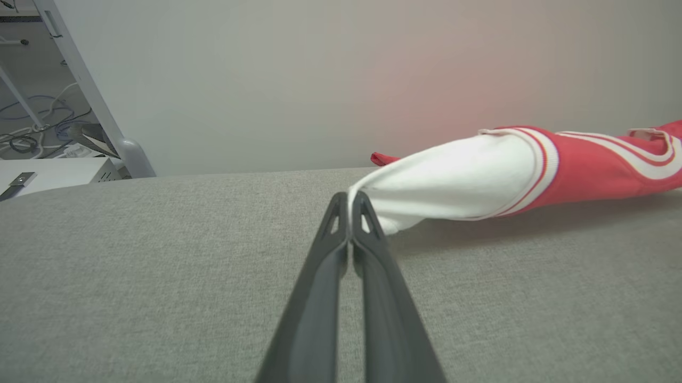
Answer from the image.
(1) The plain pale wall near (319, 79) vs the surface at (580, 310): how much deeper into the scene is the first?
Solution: The plain pale wall near (319, 79) is 25.0 centimetres farther back.
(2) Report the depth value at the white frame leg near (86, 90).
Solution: The white frame leg near (86, 90) sits about 40.1 centimetres away.
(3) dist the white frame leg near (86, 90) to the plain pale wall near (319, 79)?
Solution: Roughly 38.0 centimetres in a straight line.
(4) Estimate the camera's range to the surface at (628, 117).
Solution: Roughly 50.8 centimetres.
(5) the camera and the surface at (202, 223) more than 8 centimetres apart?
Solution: yep
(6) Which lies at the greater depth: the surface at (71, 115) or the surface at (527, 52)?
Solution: The surface at (71, 115) is the farther one.
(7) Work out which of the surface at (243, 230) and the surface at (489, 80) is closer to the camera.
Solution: The surface at (243, 230), I think.
